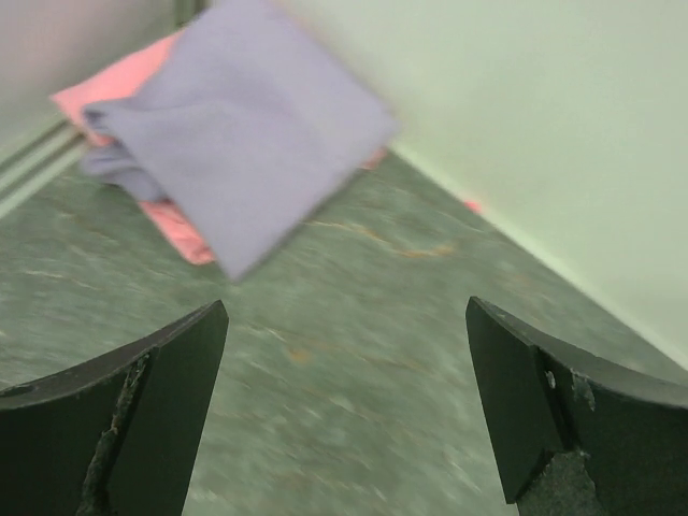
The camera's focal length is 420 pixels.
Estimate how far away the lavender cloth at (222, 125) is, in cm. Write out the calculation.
Physical span ≈ 17.5 cm
Opposite edges: (163, 65), (308, 214)
Apparent span = √((308 − 163)² + (214 − 65)²) = 208 px
Distance = focal length × physical span ÷ apparent span = 420 × 17.5 ÷ 208 = 35.3 cm
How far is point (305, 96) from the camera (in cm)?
40.8
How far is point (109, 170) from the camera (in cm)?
33.1
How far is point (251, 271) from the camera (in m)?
0.389
